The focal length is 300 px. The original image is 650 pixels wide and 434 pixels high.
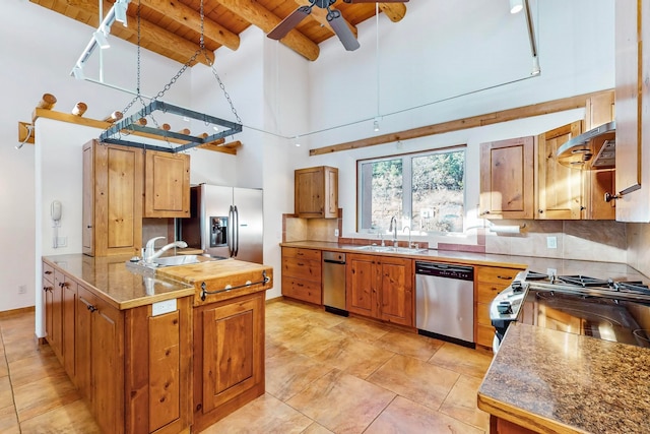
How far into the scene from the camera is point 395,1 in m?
2.18

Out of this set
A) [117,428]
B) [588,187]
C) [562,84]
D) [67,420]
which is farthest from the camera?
[562,84]

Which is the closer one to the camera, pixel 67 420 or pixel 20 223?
pixel 67 420

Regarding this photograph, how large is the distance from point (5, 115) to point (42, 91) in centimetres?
54

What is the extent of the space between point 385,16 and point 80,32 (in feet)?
15.2

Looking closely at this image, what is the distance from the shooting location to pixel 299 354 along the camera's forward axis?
2992mm

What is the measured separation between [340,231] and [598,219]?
3.14 m

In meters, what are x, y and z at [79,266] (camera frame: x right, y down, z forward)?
(-2.07, 0.42, 2.50)

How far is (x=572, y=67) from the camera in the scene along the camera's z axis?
302 centimetres

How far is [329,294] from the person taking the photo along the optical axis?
4195 mm

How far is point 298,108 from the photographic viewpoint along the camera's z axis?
5.26 meters

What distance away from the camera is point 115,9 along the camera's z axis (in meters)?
1.90

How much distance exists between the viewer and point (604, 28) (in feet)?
9.35

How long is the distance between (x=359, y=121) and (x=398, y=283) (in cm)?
237

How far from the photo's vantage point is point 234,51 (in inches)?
204

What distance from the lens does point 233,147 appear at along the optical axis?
16.5 feet

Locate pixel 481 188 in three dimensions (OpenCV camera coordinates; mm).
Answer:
(1674, -303, 3150)

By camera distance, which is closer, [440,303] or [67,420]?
[67,420]

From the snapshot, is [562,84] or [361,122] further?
[361,122]

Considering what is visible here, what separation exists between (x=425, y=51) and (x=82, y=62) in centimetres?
385

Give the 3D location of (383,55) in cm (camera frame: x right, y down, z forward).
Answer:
(88, -243, 445)

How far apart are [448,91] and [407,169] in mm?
1101

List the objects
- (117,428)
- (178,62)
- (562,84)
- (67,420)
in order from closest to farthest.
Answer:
(117,428) < (67,420) < (562,84) < (178,62)
